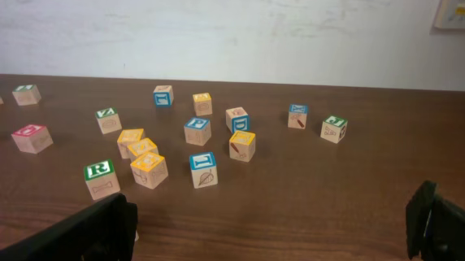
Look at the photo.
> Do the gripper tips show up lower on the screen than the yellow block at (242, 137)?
yes
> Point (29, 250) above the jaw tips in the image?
no
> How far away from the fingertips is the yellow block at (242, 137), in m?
0.282m
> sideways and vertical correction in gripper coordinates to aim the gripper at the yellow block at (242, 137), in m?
0.023m to the left, then 0.116m down
